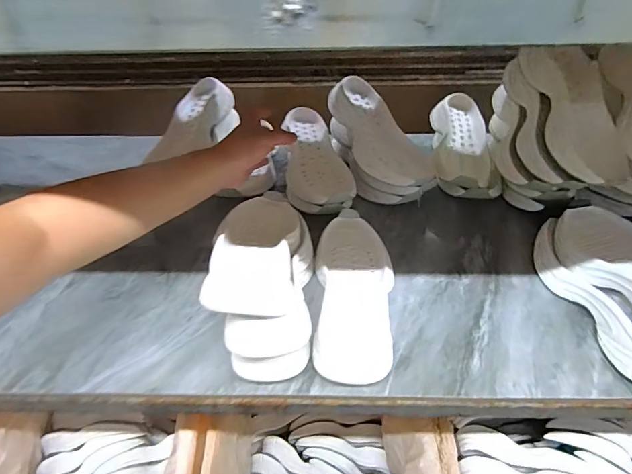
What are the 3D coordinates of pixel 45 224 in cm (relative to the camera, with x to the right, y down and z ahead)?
(-23.4, -1.1, 32.8)

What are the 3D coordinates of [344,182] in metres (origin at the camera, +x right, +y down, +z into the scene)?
(0.045, -0.090, 0.642)

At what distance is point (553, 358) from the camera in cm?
46.8

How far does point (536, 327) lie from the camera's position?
1.651 ft

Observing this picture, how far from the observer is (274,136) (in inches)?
19.13

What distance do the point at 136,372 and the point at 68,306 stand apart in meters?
0.158

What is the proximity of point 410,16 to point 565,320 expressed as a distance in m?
0.477

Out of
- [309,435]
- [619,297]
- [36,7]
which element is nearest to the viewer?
[36,7]

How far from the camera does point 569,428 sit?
29.53 inches

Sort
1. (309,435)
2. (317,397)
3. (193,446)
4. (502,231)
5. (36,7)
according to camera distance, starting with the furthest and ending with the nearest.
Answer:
(309,435) → (193,446) → (502,231) → (317,397) → (36,7)

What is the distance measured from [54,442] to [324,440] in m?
0.680

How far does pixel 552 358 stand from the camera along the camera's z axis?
0.467 metres

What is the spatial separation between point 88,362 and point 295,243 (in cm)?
28.5

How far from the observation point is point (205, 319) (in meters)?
0.507

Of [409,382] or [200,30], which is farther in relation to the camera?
[409,382]

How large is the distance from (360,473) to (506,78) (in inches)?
37.72

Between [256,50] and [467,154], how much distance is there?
0.635 metres

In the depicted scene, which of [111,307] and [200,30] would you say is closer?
[200,30]

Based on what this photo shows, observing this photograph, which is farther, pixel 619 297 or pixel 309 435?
pixel 309 435

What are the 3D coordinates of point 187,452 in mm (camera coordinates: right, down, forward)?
(-257, 427, 766)

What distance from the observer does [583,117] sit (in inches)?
24.44

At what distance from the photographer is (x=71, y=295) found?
0.530 m

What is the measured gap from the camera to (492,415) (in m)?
0.801
